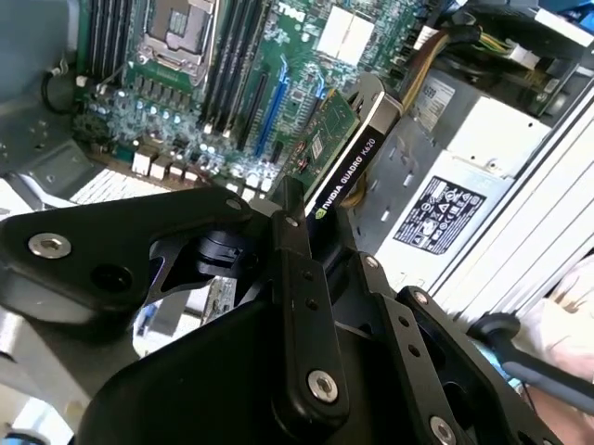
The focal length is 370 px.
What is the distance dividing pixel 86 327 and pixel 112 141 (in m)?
0.415

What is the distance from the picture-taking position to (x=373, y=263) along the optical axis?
0.410ft

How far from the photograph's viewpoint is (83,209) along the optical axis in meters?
0.077

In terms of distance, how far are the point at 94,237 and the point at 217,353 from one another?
3.3cm

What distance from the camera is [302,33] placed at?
1.185 ft

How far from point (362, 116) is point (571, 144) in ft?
1.420

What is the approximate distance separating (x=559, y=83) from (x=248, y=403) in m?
0.318

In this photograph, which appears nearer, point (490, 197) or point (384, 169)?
point (490, 197)

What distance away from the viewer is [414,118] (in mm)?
339

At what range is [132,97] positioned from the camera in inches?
15.60

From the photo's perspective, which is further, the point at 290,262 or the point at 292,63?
the point at 292,63

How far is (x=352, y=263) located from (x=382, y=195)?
0.788 feet

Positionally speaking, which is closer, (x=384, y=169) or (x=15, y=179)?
(x=15, y=179)

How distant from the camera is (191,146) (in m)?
0.423

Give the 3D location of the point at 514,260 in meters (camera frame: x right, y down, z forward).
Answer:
(0.317, 0.057, 0.528)

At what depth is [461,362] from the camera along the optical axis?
0.095 m

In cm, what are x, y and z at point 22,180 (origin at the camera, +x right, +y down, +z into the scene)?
(-22.7, -3.5, 30.2)

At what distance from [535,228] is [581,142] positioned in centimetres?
12.4

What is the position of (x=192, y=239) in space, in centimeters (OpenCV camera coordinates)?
(-2.8, 0.5, 10.0)

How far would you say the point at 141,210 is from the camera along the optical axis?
85mm

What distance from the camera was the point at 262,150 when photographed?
419 millimetres

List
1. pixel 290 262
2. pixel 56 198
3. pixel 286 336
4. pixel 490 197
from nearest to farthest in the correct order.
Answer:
pixel 286 336 → pixel 290 262 → pixel 490 197 → pixel 56 198

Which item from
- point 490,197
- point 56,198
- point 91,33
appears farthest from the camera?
point 91,33
